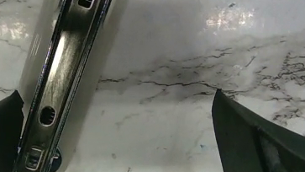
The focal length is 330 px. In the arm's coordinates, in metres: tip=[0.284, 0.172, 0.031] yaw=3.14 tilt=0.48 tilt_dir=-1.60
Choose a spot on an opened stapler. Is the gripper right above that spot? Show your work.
Opened stapler: at (81, 23)
Going straight down, the gripper lands at: (118, 85)
Error right in the picture ≈ -0.012 m
Error up in the picture ≈ 0.040 m
Picture right, in the arm's axes = (cos(yaw), sin(yaw)) = (cos(3.14), sin(3.14)) = (-1.000, 0.002)
Picture up, in the arm's axes = (-sin(yaw), cos(yaw)) = (-0.002, -1.000)
Move = error right · picture right + error up · picture up = -0.012 · (-1.000, 0.002) + 0.040 · (-0.002, -1.000) = (0.012, -0.040) m
Goal = tip + move = (0.284, 0.172) + (0.012, -0.040) = (0.296, 0.132) m
Distance to move = √(0.012² + (-0.040)²) = 0.042 m
Lined up (within 0.02 m)? 0.042 ≥ 0.02, so no
